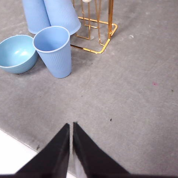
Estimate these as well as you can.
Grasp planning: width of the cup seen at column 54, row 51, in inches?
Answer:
2.8in
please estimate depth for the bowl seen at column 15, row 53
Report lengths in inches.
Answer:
19.2in
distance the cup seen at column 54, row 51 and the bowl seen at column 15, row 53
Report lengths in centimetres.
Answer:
20.2cm
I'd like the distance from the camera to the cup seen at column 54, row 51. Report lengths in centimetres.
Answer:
33.5cm
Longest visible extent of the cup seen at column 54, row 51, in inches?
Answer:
4.7in
